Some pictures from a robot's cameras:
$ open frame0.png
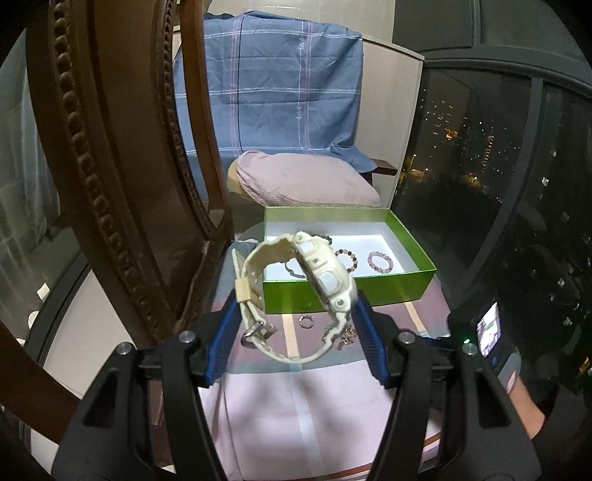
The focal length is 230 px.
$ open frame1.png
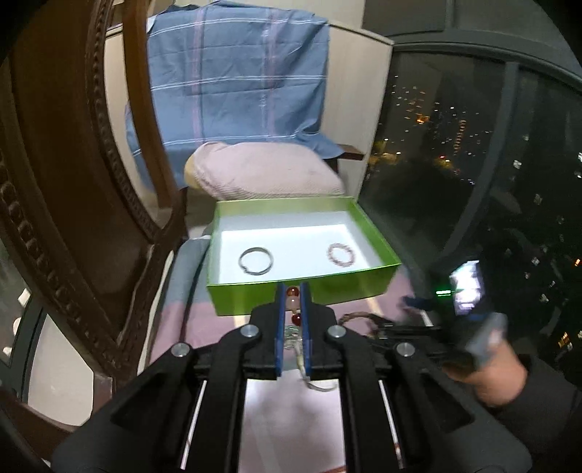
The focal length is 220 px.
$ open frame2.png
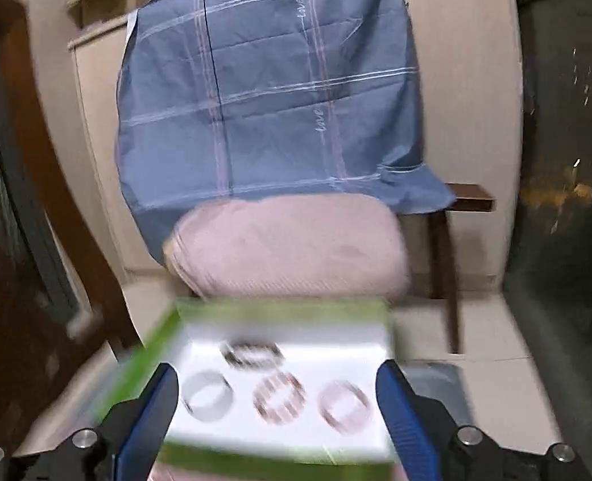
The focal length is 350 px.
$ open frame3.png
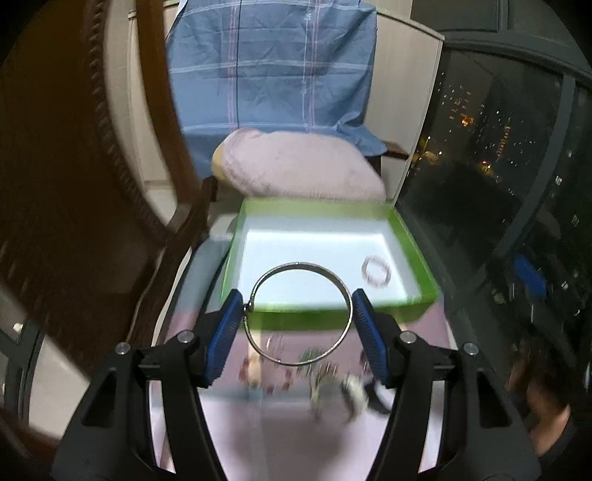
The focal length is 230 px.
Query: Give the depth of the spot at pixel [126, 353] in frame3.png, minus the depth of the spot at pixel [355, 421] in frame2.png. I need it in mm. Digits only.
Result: -261
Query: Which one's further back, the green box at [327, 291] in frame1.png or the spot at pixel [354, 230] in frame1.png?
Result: spot at pixel [354, 230] in frame1.png
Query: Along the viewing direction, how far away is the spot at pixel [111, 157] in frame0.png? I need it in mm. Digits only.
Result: 111
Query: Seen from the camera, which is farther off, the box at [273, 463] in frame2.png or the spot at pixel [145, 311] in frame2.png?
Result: spot at pixel [145, 311] in frame2.png
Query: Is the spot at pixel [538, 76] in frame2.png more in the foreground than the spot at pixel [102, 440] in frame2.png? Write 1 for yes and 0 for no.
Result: 0
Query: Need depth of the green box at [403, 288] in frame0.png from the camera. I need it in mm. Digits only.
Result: 327
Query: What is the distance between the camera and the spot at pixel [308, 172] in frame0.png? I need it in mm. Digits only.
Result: 616
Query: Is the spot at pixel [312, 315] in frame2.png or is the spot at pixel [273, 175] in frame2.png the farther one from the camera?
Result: spot at pixel [273, 175] in frame2.png
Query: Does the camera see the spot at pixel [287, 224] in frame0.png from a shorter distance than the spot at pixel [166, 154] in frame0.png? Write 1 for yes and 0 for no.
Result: 0
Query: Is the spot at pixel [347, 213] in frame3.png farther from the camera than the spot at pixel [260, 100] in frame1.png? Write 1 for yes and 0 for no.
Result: 0
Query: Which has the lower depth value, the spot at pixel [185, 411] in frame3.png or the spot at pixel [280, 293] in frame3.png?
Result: spot at pixel [185, 411] in frame3.png
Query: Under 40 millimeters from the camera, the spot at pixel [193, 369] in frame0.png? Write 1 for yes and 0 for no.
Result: 0
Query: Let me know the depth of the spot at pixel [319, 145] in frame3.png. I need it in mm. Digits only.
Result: 598
